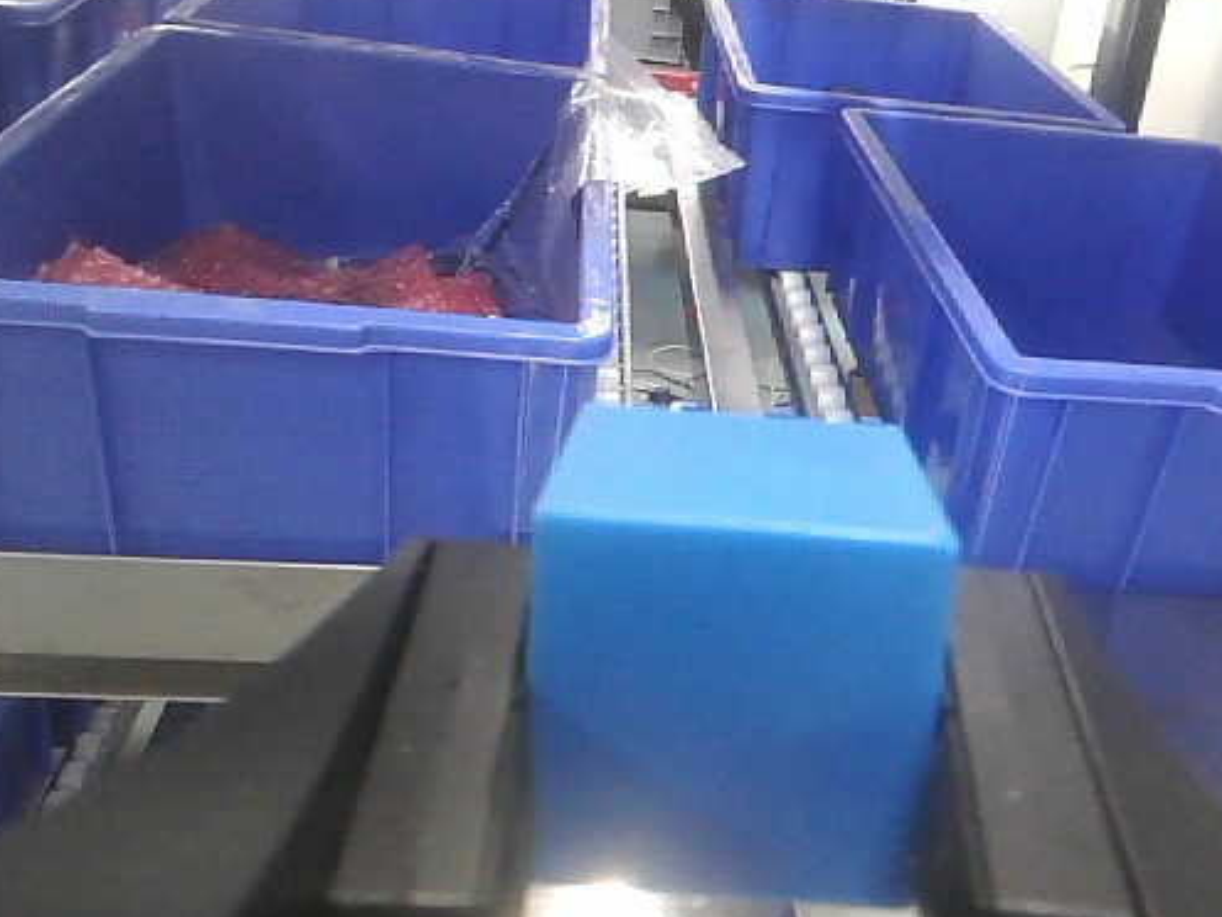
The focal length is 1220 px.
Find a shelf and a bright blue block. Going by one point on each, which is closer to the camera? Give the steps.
Shelf: at (117, 615), depth ≈ 61.4 cm
Bright blue block: at (737, 659), depth ≈ 9.6 cm
Comparison: 9.6 < 61.4
Closer to the camera: bright blue block
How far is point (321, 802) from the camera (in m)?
0.076
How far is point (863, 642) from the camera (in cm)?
9.4
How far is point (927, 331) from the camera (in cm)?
75.5
